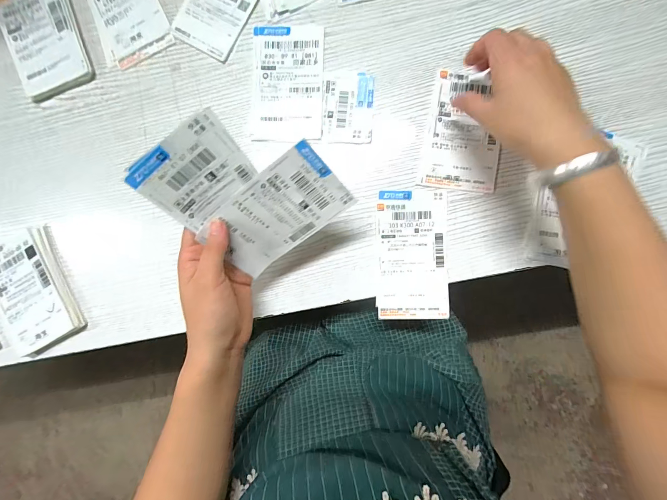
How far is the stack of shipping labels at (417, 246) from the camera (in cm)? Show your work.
Edges: (414, 189), (413, 319)
True span: about 14.4 cm
Apparent span = sqrt((414 - 413)^2 + (319 - 189)^2) = 130 px
Focal length: about 310 px
Distance = focal length * true span / apparent span = 310 * 14.4 / 130 = 34.3 cm
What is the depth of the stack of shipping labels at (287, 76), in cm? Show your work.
Edges: (287, 26), (285, 142)
True span: about 13.2 cm
Apparent span = sqrt((287 - 285)^2 + (142 - 26)^2) = 116 px
Distance = focal length * true span / apparent span = 310 * 13.2 / 116 = 35.3 cm
